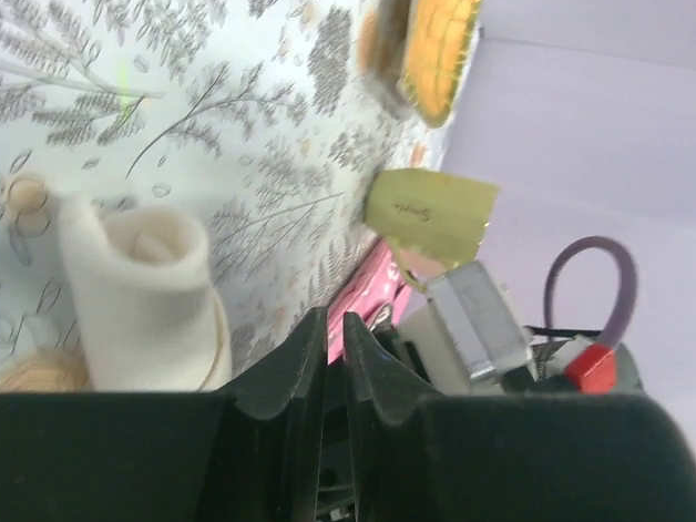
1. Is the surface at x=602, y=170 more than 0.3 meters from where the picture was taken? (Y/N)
Y
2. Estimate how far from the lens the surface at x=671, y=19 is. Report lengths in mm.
559 millimeters
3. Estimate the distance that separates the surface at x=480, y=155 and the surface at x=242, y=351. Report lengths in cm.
66.5 centimeters
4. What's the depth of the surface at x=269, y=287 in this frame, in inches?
11.0 inches
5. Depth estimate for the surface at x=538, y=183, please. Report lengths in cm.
77.7 centimeters
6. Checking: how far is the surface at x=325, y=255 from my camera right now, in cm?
36.0 centimeters
